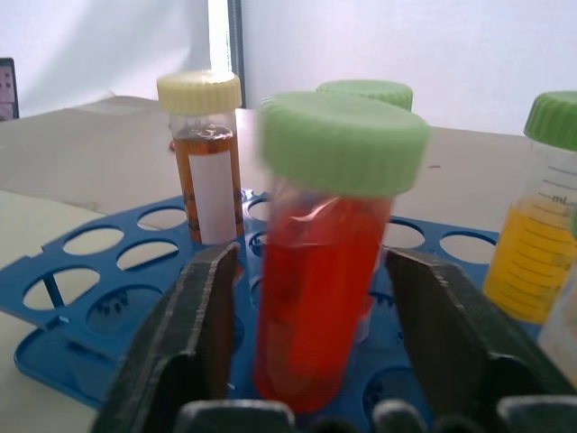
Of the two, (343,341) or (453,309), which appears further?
(343,341)

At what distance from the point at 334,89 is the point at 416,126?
0.057 metres

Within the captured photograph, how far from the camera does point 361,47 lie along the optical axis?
2.465ft

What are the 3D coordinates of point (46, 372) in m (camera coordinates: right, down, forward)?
(-0.103, 0.067, 0.152)

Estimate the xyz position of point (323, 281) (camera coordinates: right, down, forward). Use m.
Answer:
(0.009, 0.015, 0.082)

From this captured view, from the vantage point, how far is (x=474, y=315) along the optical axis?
6.4 cm

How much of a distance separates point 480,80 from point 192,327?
78.0cm

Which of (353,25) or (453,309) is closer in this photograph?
(453,309)

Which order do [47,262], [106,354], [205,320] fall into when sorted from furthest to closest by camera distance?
[47,262] → [106,354] → [205,320]

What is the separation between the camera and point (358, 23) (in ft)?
2.412

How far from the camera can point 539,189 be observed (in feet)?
0.389

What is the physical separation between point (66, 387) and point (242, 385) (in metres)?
0.090

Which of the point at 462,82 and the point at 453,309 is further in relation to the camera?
the point at 462,82

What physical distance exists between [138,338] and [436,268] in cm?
6.2

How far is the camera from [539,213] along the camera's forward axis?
12.1 centimetres

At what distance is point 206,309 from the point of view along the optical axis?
65 millimetres

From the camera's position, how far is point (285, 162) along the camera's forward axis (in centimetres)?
7.6

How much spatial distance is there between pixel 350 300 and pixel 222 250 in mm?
34

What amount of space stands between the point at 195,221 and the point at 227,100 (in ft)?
0.193

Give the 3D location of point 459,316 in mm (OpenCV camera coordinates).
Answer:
(32, 18, 65)

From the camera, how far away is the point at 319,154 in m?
0.072

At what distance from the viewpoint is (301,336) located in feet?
0.300

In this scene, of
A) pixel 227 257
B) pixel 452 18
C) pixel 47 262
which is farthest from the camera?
pixel 452 18
